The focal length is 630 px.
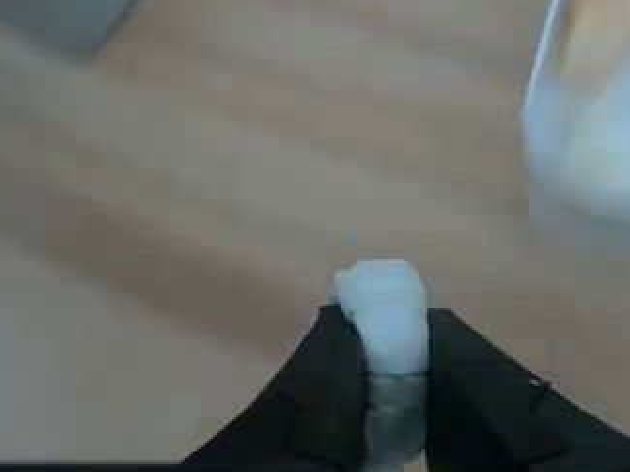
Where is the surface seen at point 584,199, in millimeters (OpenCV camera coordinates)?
(98, -13, 227)

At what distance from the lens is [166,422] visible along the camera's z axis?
0.785 ft

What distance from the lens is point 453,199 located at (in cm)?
23.9

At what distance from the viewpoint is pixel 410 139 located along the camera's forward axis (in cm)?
24.8

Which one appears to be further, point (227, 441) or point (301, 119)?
point (301, 119)

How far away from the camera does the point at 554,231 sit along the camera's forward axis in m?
0.23

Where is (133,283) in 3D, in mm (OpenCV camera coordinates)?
(-72, 19, 256)

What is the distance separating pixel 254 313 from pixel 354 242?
4.6 cm

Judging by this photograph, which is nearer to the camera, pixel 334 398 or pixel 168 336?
pixel 334 398

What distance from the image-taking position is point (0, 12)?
254mm

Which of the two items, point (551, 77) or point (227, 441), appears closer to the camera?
point (227, 441)

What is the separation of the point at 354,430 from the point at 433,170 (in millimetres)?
181

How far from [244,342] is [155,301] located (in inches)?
1.61

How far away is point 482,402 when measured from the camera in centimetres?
7.2

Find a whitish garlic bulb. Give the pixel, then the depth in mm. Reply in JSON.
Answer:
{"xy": [379, 324], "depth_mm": 94}

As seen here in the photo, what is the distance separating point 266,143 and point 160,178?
1.83 inches

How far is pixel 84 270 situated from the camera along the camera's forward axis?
0.26 m

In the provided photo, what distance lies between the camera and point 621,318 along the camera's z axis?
0.710ft
